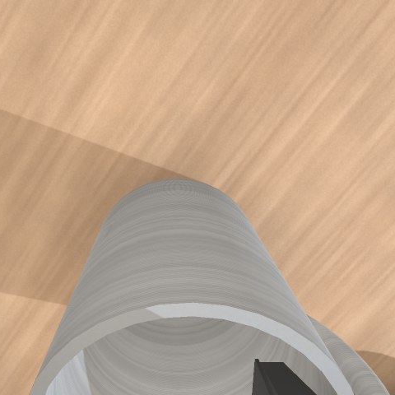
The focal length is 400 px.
| camera-to-spot at pixel (47, 66) distance (centimetres) | 16.0 |
| depth at the spot at pixel (110, 364) (centimetres) | 14.6 |
| Euclidean distance the spot at pixel (204, 247) to the mug located at (187, 274) (centimetres) | 1.7 |
| the mug located at (187, 274) distance from lens (centimetres) | 8.9 |
